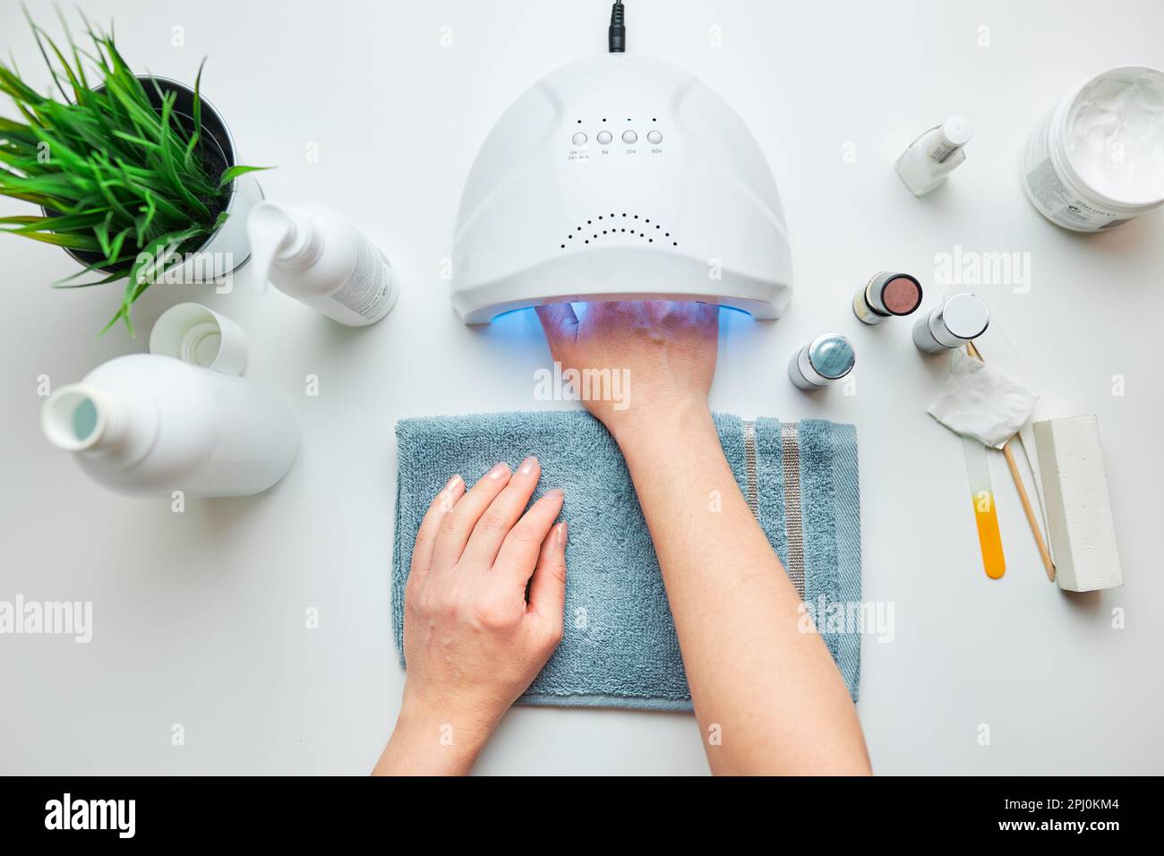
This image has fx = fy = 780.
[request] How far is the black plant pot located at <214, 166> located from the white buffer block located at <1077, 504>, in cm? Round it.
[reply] 55 centimeters
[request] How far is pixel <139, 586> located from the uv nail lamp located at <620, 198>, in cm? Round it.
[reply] 38 centimeters
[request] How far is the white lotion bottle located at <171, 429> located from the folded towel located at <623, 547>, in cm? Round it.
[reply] 25 centimeters
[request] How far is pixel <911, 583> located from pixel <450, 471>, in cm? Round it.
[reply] 29 centimeters
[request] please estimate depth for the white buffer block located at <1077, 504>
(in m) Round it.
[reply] 0.46 meters
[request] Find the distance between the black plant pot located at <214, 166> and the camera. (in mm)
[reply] 463 millimeters
